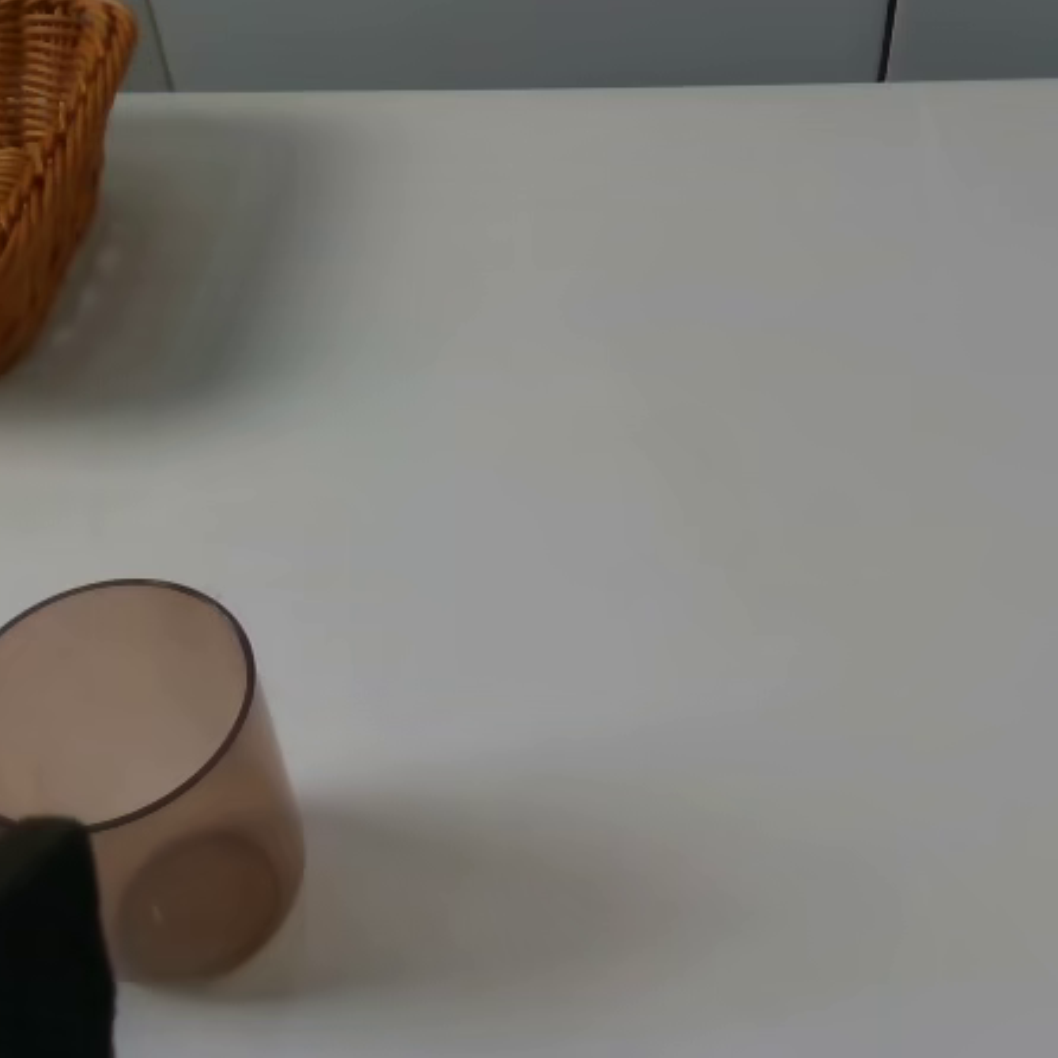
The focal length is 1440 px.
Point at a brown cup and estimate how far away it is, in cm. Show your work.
Pixel: (122, 772)
Endpoints: (15, 618), (285, 917)
Size in pixels = sqrt((285 - 15)^2 + (917 - 618)^2) = 403 px
Physical size ≈ 10.6 cm
Depth = focal length * physical size / size in pixels = 1440 * 10.6 / 403 = 37.9 cm
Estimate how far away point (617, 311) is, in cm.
55.0
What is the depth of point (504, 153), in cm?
61.7
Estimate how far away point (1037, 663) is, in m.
0.444
